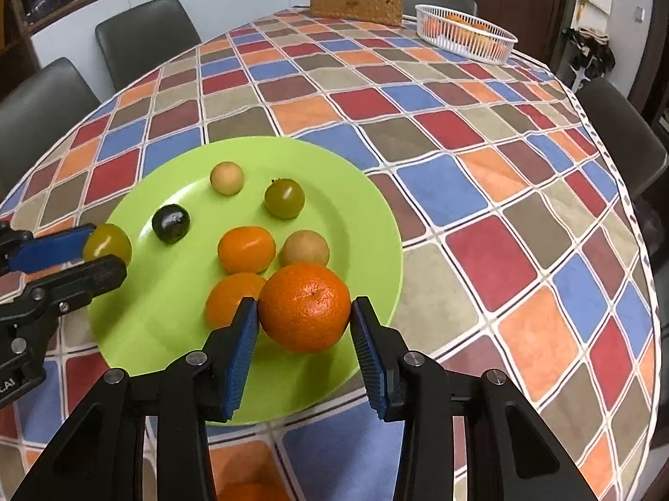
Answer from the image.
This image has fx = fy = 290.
After a left-right flip of the picture, where would the green tomato at (284, 197) sit relative to the dark purple fruit at (171, 224): right or left? Format: JSON
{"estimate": "left"}
If the photo were a map with north at the top, would the dark purple fruit at (171, 224) be south of the larger orange at (305, 307)? Format: JSON
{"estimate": "no"}
If the two were slid sideways, each keeping its distance from the camera, until they overlapped in the picture, which of the green tomato at (284, 197) or the larger orange at (305, 307) would be on top? Format: JSON
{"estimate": "the larger orange"}
Suppose the right side of the image were blacked out. Would the dark purple fruit at (171, 224) be hidden? Format: JSON
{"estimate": "no"}
If paint floods the photo upward from the bottom, does the larger orange at (305, 307) stay clear of it longer than the green tomato at (284, 197)? Format: JSON
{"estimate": "no"}
